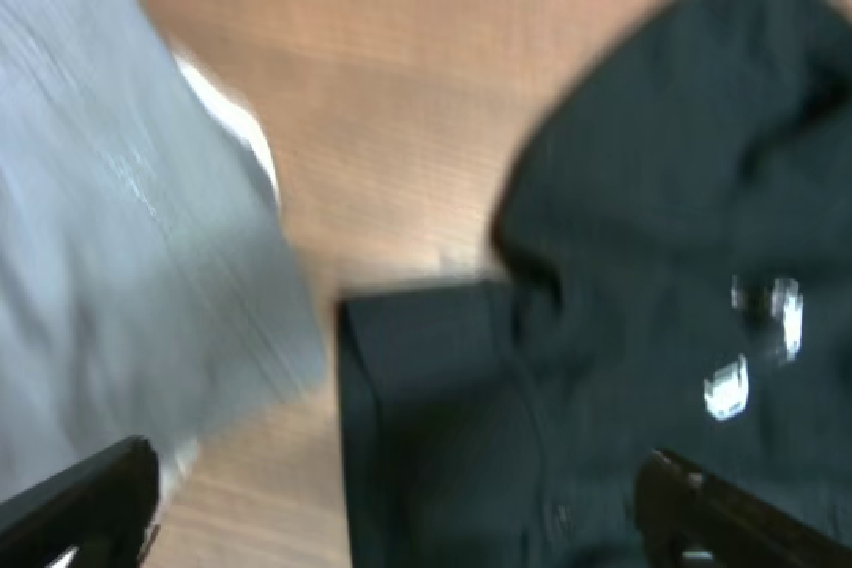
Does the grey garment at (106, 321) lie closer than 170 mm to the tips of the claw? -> yes
